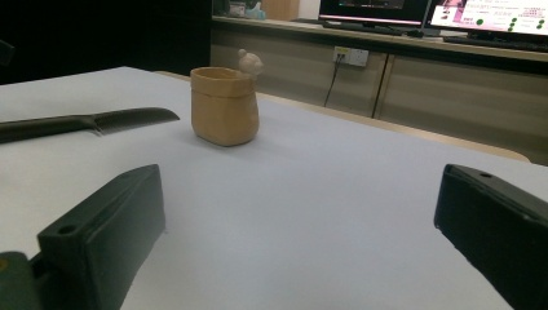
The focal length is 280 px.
Query: What depth would a depth sensor at the camera report for the spot at pixel (146, 202)?
(a) 6 inches
(b) 3 inches
Result: (b)
Query: What depth would a depth sensor at the camera report for the spot at pixel (53, 242)?
(a) 1 inch
(b) 2 inches
Result: (b)
Query: What depth would a depth sensor at the camera report for the spot at pixel (365, 271)?
(a) 28 inches
(b) 14 inches
(c) 7 inches
Result: (c)
Query: What depth would a depth sensor at the camera report for the spot at pixel (380, 224)?
(a) 9 inches
(b) 18 inches
Result: (a)
Query: What depth would a depth sensor at the camera report for the spot at pixel (253, 140)?
(a) 5 inches
(b) 23 inches
(c) 8 inches
(d) 14 inches
Result: (d)
